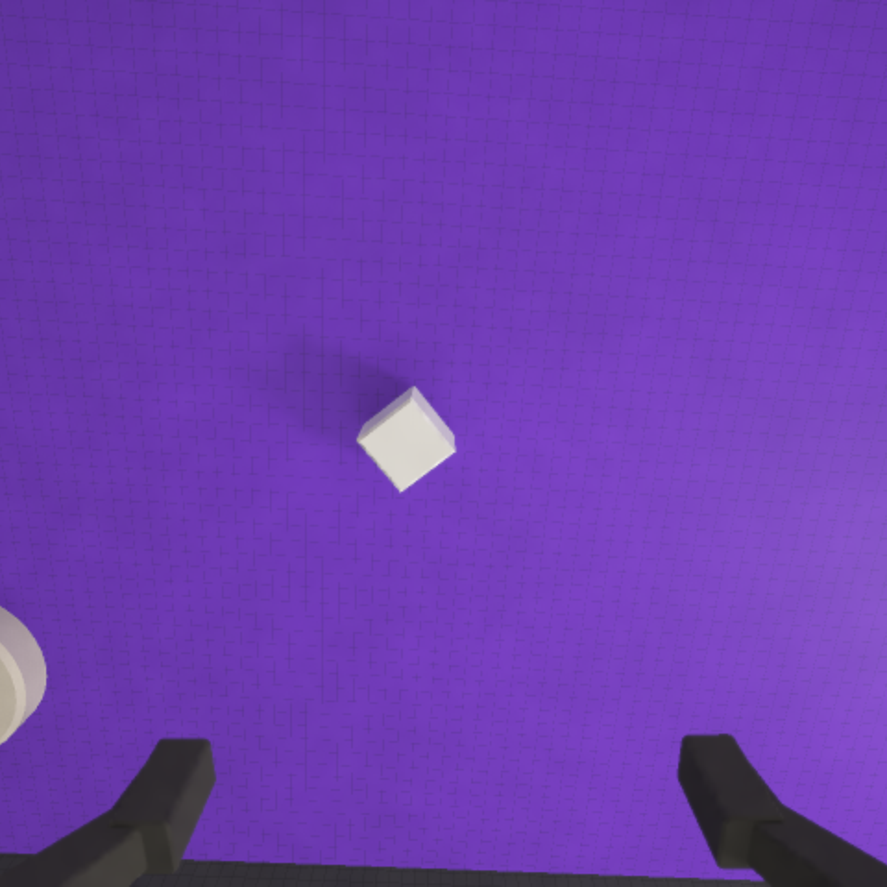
Tell me the horizontal and vertical moves to align the end effector with the cube at column 407, row 438. Answer in cm.
=> 1.6 cm to the left; 2.6 cm up
Tell me the horizontal and vertical moves to align the end effector with the point at column 510, row 435. Answer in cm.
=> 3.3 cm to the right; 1.9 cm up
Tell me the horizontal and vertical moves to align the end effector with the point at column 492, row 383. Answer in cm.
=> 2.3 cm to the right; 4.4 cm up
How far is the point at column 383, row 518 displaced sideways from the gripper fingers? Answer in cm.
=> 3.1 cm to the left
